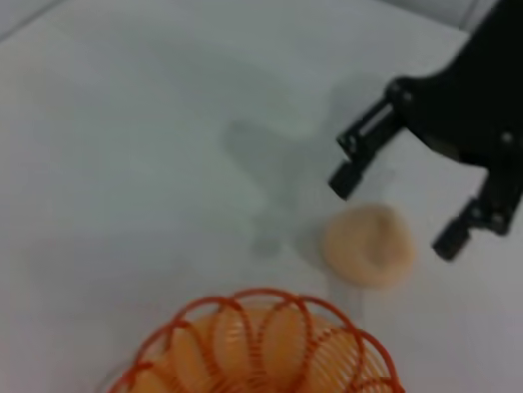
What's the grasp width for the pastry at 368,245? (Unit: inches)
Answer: 2.6
